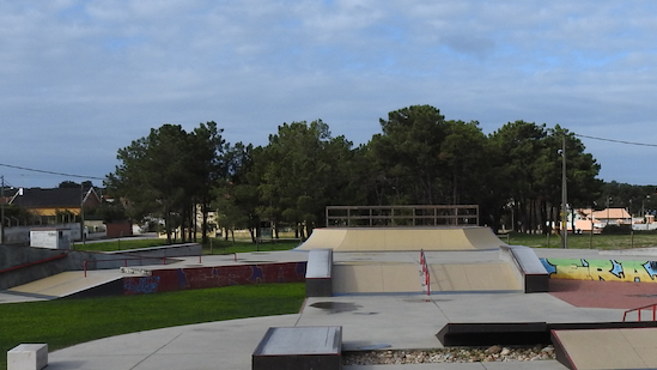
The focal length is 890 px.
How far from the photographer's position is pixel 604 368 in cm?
1457

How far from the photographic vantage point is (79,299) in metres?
29.7

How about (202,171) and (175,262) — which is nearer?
(175,262)

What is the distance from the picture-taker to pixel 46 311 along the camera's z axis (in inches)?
1014

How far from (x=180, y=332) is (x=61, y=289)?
39.5 ft

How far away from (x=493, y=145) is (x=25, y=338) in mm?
61934

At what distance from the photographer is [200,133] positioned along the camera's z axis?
76979 mm

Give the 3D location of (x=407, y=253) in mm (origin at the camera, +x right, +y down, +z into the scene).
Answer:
(3220, 2775, 36060)

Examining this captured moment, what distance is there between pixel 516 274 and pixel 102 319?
14.1 metres

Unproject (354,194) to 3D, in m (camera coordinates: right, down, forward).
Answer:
(2.26, 0.82, 74.50)

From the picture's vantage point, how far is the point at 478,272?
1228 inches

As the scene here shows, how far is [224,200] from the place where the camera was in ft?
251

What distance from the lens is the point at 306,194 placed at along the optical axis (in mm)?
70813

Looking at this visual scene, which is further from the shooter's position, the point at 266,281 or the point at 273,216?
the point at 273,216

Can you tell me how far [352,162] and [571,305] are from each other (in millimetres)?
49388

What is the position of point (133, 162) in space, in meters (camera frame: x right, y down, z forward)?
(-15.97, -1.79, 77.38)

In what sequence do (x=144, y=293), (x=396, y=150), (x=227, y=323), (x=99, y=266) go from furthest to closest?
(x=396, y=150)
(x=99, y=266)
(x=144, y=293)
(x=227, y=323)

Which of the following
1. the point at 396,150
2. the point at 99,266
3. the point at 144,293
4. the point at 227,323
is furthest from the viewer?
the point at 396,150

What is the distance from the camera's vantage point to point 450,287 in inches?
1173

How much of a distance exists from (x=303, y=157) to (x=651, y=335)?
56.9 metres

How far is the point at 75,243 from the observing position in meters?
76.3

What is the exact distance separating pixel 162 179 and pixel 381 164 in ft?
58.7

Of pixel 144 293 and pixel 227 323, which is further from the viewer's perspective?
pixel 144 293
